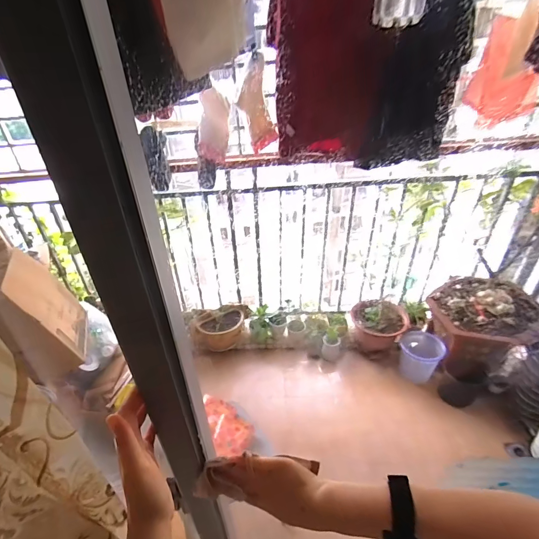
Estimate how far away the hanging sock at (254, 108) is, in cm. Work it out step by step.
Edges: (250, 54), (267, 147)
Actual span ~ 42.3 cm
Span in pixels = sqrt((267 - 250)**2 + (147 - 54)**2) = 95 px
Focal length ~ 340 px
Distance = focal length * actual span / span in pixels = 340 * 42.3 / 95 = 151.4 cm
